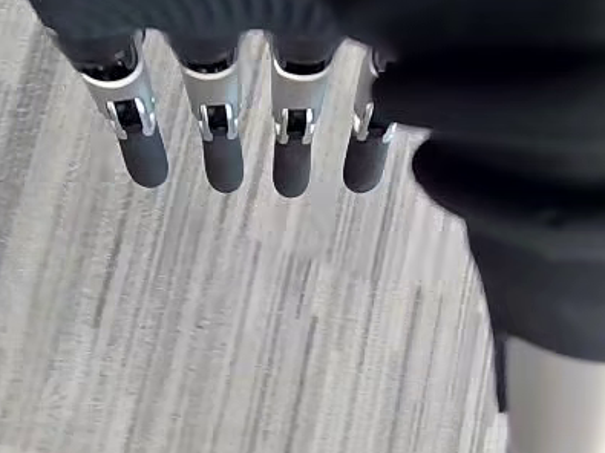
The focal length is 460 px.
Which one is deeper in the image, the spot at (343, 391) or the spot at (469, 355)?
(A) the spot at (343, 391)
(B) the spot at (469, 355)
B
Find the distance between the spot at (124, 392) and the camera.
(A) 14 cm
(B) 28 cm
(C) 58 cm
(D) 7 cm
C
Report the depth value at the spot at (28, 218).
(A) 108 cm
(B) 53 cm
B
How do the spot at (69, 417) and the spot at (353, 427) compare, which is closer to the camera?
(A) the spot at (69, 417)
(B) the spot at (353, 427)
A
distance from camera to the spot at (253, 97)?
(A) 29 cm
(B) 46 cm
(C) 72 cm
C
Work out how far the spot at (469, 355) is from the spot at (253, 97).
(A) 124 cm
(B) 72 cm
B
